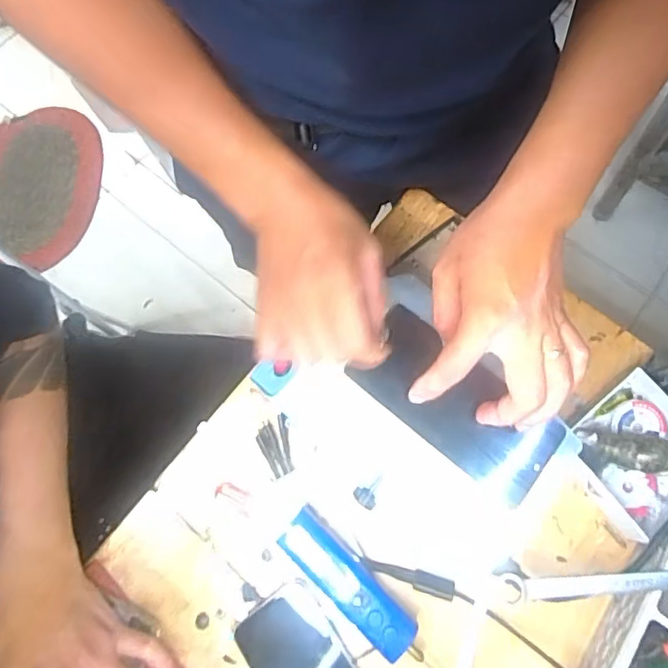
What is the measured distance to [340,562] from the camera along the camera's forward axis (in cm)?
50.4

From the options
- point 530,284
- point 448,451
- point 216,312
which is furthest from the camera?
point 216,312

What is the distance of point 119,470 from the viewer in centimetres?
66.1

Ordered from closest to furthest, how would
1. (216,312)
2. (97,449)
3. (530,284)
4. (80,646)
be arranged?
1. (530,284)
2. (80,646)
3. (97,449)
4. (216,312)

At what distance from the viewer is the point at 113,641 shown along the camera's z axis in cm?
49.0

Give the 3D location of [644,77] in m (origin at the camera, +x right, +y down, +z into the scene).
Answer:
(0.184, -0.152, 0.307)

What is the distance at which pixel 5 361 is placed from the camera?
0.529 metres

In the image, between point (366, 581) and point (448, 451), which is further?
point (366, 581)

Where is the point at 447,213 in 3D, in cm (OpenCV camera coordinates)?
(12.3, -13.3, 59.5)

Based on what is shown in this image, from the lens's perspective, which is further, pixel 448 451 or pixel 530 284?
pixel 448 451

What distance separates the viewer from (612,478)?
51.6cm

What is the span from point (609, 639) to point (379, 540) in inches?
7.51

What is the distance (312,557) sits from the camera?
511mm

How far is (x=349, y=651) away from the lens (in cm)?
50.5

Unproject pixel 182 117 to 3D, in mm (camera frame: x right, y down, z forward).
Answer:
(-102, -148, 371)

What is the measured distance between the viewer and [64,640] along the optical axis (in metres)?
0.467

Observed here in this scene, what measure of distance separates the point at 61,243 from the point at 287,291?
1194 mm

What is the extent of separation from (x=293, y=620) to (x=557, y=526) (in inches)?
9.43

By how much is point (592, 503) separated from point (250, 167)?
41.5cm

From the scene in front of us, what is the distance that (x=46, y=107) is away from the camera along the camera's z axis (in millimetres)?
1468

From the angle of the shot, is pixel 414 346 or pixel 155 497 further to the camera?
pixel 155 497

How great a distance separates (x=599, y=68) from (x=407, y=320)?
0.215m

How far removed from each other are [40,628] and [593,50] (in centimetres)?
55.5
